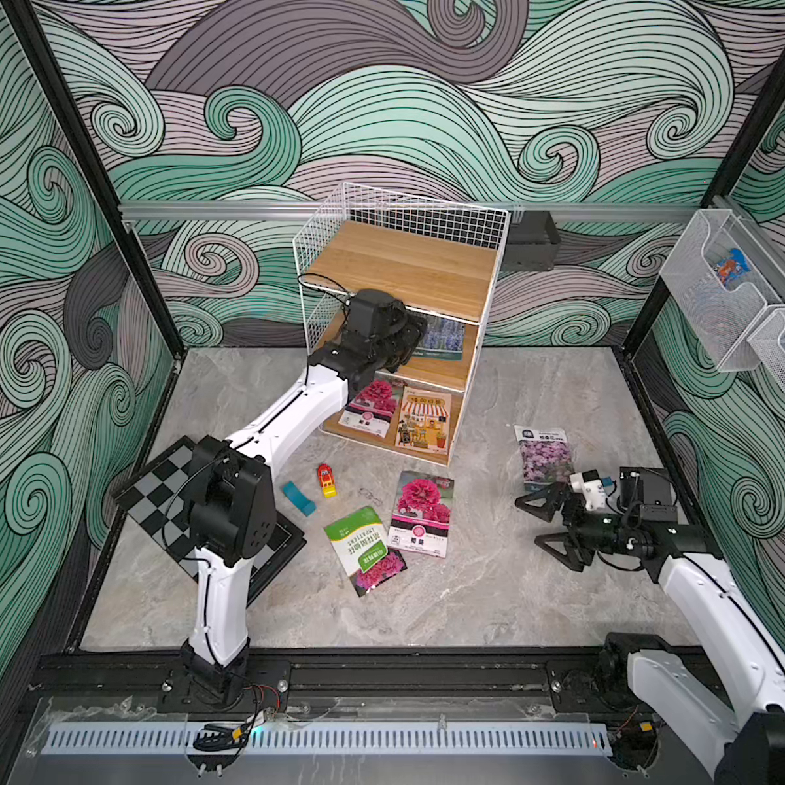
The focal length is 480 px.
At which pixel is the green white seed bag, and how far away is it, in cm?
(360, 540), 90.5 cm
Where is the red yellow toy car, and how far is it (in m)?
(325, 473), 0.977 m
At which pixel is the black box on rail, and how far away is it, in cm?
(534, 241), 97.3 cm
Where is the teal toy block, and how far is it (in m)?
(288, 488), 0.968 m
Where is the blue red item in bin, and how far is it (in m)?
(733, 265), 0.846 m
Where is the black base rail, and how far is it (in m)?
(73, 681), 0.760 m
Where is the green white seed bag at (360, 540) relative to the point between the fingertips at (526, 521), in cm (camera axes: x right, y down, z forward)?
-28.7, 6.4, 10.1
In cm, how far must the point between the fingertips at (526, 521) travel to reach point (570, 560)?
9.0
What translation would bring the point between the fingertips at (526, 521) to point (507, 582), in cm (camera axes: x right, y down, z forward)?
-1.7, 12.7, 5.6
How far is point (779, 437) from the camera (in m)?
0.82
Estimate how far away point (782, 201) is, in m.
0.81
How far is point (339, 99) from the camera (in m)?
0.84
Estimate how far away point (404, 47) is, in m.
0.77
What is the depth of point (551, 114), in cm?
85.6
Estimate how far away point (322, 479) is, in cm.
97.1
